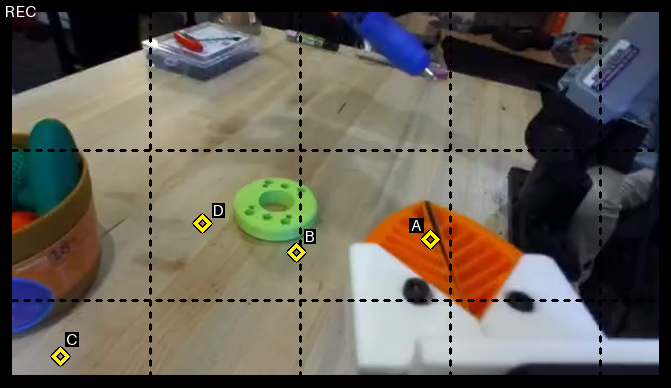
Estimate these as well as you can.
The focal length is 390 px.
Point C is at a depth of 27 centimetres.
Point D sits 40 centimetres from the camera.
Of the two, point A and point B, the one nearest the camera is point A.
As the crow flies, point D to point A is 31 centimetres.
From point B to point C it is 20 centimetres.
